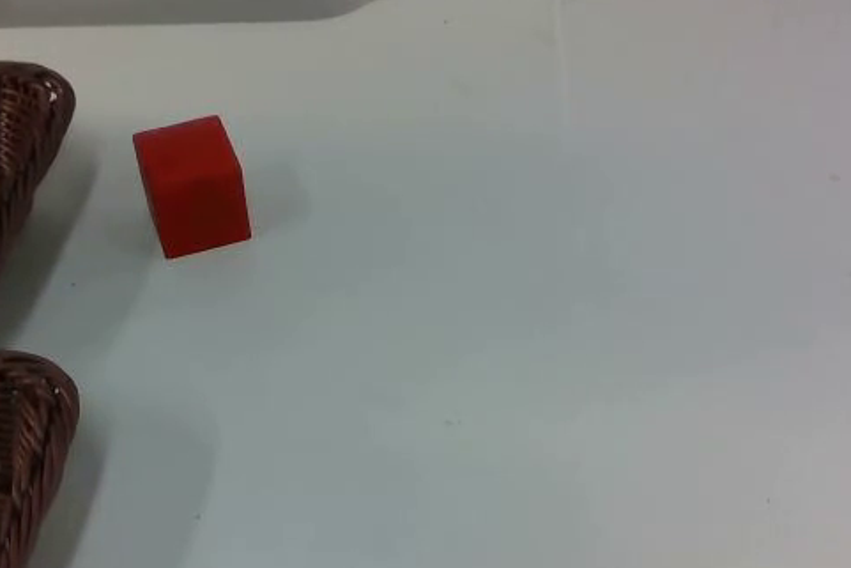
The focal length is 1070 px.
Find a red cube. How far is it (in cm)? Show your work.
Location: (191, 186)
Endpoints: (178, 122), (210, 249)
Size in pixels = sqrt((210 - 178)^2 + (249 - 122)^2) = 131 px
Actual size ≈ 6.9 cm
Depth = focal length * actual size / size in pixels = 1070 * 6.9 / 131 = 56.4 cm
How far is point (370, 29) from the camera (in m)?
0.712
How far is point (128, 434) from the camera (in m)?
0.505
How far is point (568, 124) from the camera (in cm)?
62.9
